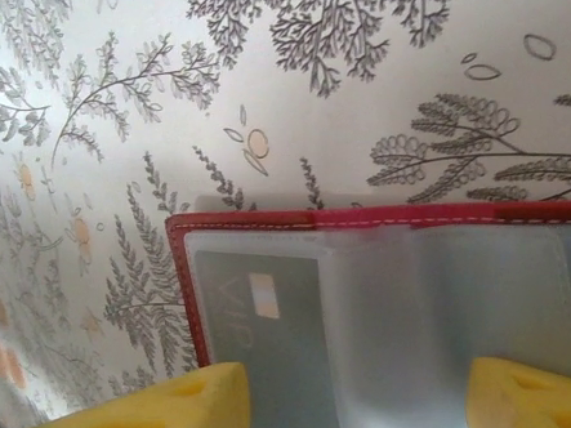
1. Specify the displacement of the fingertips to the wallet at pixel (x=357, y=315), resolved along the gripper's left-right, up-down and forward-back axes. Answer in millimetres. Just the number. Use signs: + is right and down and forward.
0, -7, 11
